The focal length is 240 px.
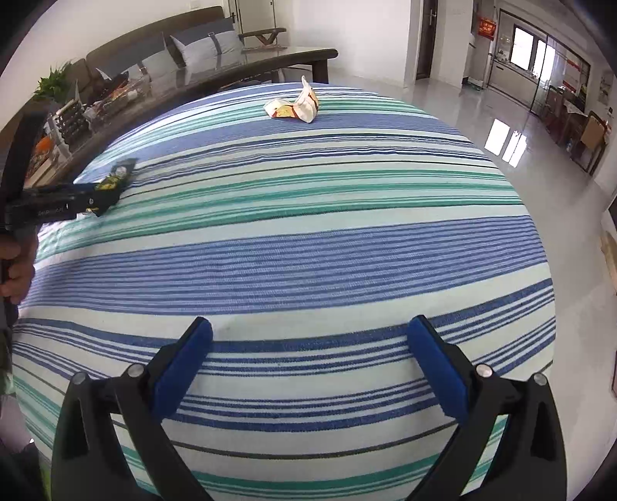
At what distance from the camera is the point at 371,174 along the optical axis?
188 mm

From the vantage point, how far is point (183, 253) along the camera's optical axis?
0.147m

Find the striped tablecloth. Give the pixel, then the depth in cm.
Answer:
(308, 246), 14.5 cm

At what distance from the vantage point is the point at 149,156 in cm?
24.4

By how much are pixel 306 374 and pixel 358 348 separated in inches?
1.11

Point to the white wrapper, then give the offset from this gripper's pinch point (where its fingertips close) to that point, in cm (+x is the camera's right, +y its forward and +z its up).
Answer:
(294, 105), offset (-1.8, 13.6, 23.2)

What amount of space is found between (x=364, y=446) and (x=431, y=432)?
0.111 ft

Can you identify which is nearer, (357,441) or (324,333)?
(357,441)

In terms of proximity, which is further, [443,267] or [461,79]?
[461,79]

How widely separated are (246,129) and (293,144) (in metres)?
0.078

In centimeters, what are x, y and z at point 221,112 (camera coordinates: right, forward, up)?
(-13.3, 30.3, 22.3)

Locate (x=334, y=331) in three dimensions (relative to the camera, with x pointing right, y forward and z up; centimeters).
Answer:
(1.3, 11.4, -3.8)

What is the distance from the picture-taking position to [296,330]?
11.5 centimetres

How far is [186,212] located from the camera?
170mm

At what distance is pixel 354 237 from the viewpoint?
0.148 metres

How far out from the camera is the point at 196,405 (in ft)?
0.301

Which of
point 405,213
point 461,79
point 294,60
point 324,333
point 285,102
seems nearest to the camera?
point 324,333

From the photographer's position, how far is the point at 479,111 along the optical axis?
1734 mm

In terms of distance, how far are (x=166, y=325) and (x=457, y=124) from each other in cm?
211.8
